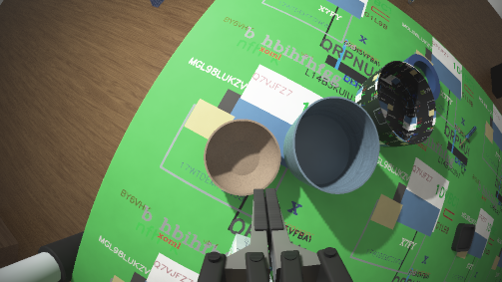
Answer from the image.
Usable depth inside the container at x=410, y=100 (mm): 68 mm
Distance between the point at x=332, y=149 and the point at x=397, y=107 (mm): 168 mm
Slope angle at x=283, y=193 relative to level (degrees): 0°
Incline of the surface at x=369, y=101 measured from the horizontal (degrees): 89°
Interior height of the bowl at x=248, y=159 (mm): 33 mm
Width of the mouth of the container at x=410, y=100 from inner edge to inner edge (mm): 137 mm
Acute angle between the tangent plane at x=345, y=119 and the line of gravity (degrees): 4°
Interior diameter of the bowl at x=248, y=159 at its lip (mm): 99 mm
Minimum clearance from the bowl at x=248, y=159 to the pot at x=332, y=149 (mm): 9 mm
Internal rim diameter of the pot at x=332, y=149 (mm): 120 mm
